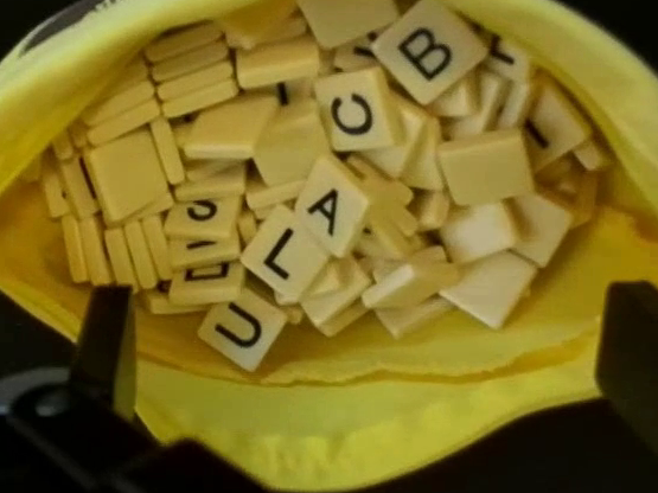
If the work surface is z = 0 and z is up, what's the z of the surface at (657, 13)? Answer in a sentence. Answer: It's 0 centimeters up.
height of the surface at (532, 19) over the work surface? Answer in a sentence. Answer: It's 6 centimeters up.
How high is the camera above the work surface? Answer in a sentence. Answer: The camera is at 22 centimeters.
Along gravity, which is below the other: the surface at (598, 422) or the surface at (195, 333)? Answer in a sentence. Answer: The surface at (598, 422) is lower.
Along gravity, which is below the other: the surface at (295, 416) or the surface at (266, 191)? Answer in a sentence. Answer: It's the surface at (266, 191).
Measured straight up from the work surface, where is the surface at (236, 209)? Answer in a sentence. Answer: Its height is 3 centimeters.
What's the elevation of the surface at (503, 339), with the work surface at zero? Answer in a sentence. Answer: It's 4 centimeters up.
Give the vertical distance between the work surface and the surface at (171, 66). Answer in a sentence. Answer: Its height is 3 centimeters.
